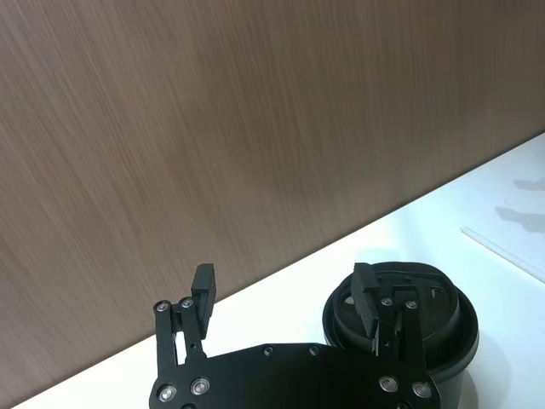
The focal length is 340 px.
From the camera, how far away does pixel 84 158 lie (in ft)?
1.01

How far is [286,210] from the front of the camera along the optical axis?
423 mm

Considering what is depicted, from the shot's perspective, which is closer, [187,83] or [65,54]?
[65,54]

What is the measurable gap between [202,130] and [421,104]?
12.30 inches

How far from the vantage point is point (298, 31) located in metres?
0.36

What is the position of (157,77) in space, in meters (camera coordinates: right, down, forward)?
(-0.108, -0.121, 0.315)

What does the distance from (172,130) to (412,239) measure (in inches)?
12.55

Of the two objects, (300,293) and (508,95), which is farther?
(508,95)

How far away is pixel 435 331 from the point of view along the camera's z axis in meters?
0.17

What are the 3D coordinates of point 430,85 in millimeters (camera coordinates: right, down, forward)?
(220, -167, 462)

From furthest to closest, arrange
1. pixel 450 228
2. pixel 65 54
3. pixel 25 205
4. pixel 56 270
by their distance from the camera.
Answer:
pixel 450 228, pixel 56 270, pixel 25 205, pixel 65 54

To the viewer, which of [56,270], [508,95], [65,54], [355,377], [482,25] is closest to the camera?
[355,377]

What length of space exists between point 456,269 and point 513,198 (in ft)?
0.58

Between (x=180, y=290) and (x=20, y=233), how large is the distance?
169 mm

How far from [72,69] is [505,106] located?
0.61 m

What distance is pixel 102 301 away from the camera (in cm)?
35.7

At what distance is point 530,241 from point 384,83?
25.1cm

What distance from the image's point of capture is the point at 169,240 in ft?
1.21

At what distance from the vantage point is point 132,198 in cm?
33.9

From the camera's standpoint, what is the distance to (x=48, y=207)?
30.8 cm

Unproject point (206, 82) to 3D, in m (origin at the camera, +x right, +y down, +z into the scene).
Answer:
(-0.065, -0.124, 0.335)

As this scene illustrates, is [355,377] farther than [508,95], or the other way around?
[508,95]

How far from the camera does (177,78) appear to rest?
0.32m
